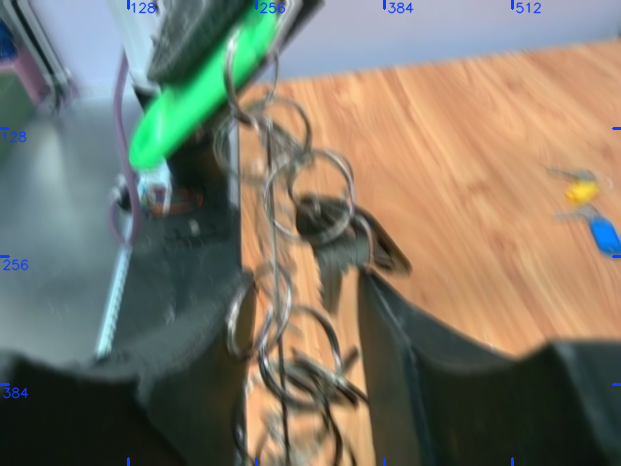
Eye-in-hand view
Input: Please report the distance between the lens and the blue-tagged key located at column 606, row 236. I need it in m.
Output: About 0.422 metres.
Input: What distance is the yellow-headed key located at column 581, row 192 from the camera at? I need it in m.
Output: About 0.468 metres.
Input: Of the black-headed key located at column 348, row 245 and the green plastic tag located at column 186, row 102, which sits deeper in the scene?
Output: The black-headed key.
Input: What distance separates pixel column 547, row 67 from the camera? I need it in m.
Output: About 0.673 metres.
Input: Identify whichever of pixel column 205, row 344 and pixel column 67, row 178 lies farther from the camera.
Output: Pixel column 67, row 178.
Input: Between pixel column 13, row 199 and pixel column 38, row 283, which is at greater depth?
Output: Pixel column 13, row 199.
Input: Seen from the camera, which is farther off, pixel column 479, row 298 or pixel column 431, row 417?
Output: Pixel column 479, row 298.
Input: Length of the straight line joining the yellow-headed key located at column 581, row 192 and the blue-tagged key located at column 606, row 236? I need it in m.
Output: About 0.067 metres.
